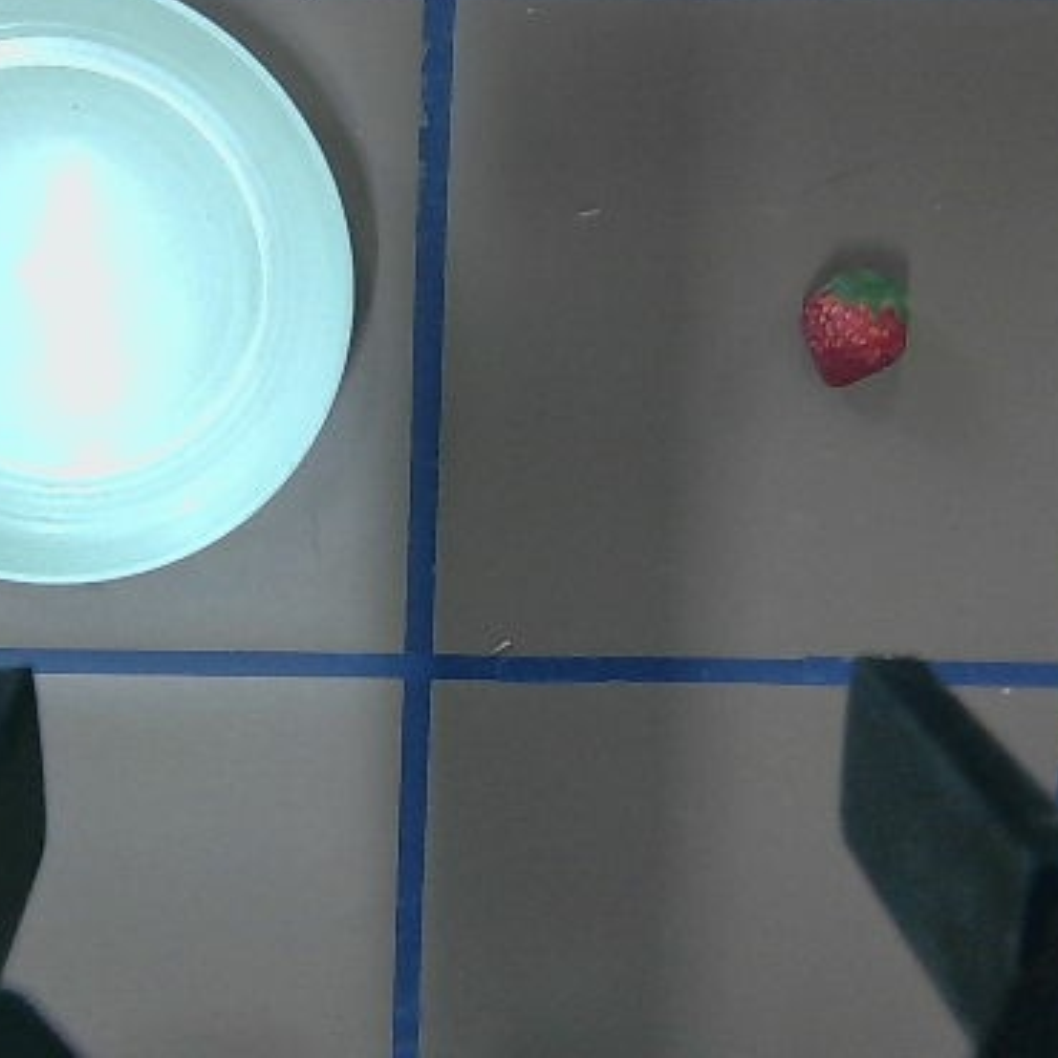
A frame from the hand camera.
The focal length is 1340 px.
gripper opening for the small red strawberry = 32 mm.
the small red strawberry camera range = 419 mm.
